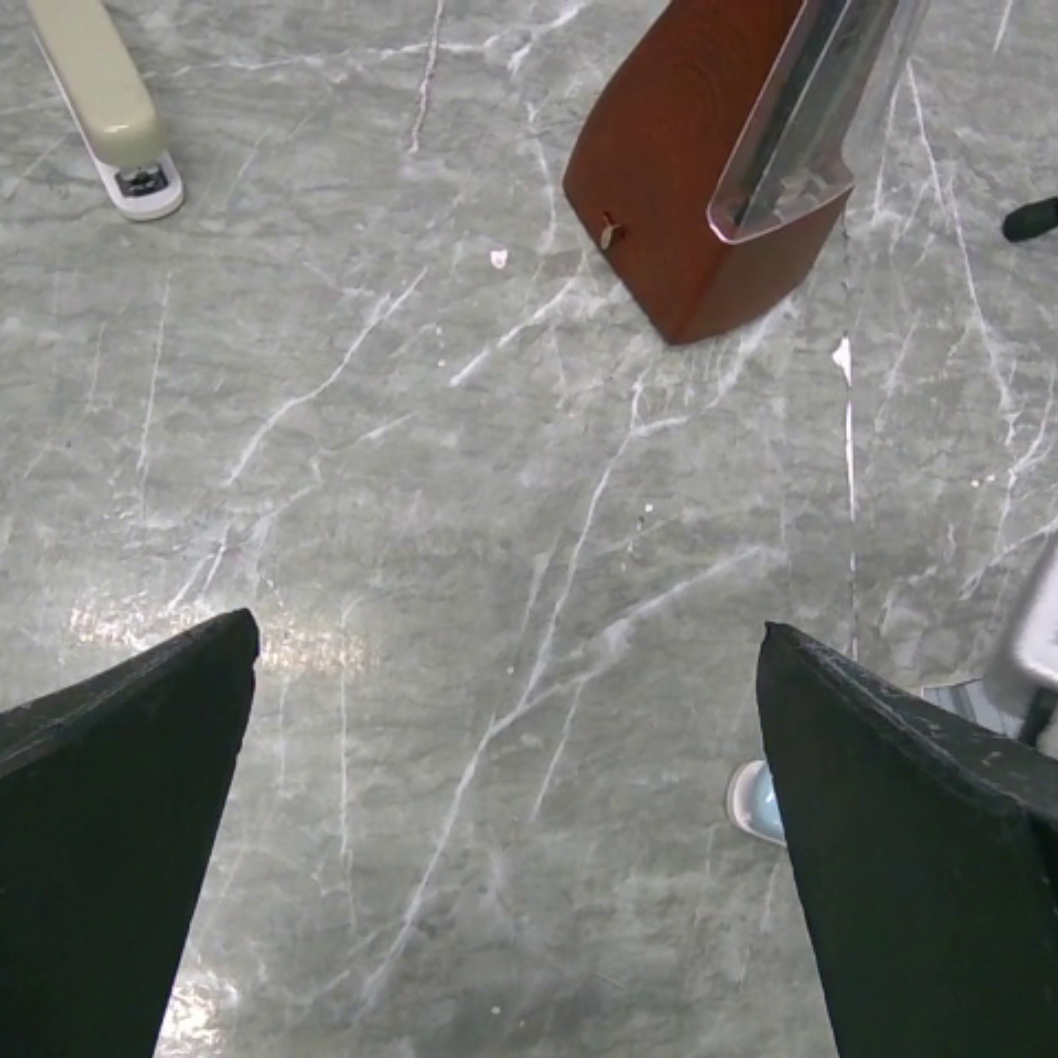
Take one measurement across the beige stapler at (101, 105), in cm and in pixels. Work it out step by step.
Actual size ≈ 2.9 cm
Edge pixels: (74, 118), (144, 86)
Apparent size = √((144 − 74)² + (118 − 86)²) = 77 px
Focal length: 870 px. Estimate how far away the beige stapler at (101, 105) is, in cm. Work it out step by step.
Distance from the camera = focal length × actual size ÷ apparent size = 870 × 2.9 ÷ 77 = 32.8 cm
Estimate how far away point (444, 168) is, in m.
0.407
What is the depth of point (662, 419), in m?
0.397
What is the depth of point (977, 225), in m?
0.471
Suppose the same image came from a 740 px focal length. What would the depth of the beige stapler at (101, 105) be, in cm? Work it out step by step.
Distance from the camera = focal length × actual size ÷ apparent size = 740 × 2.9 ÷ 77 = 27.9 cm
